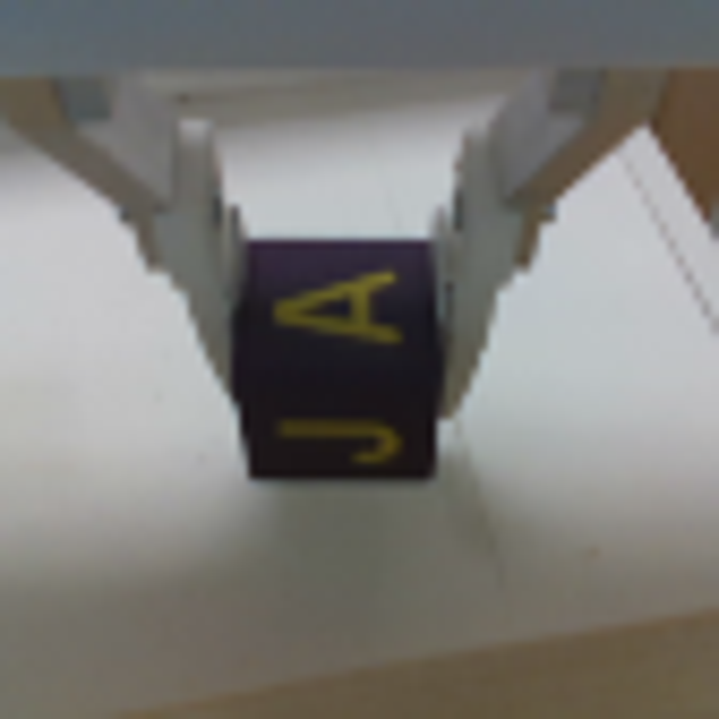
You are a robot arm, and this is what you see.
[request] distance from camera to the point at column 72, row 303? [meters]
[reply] 0.241 meters.
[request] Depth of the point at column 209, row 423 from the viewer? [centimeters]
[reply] It's roughly 21.7 centimeters from the lens.
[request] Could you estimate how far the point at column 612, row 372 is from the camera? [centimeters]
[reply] 22.5 centimeters from the camera.
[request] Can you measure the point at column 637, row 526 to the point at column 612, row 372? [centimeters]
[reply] ~4.3 centimeters
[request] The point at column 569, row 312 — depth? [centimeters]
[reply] About 23.7 centimeters from the camera.
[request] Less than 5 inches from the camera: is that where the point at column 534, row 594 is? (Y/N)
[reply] N
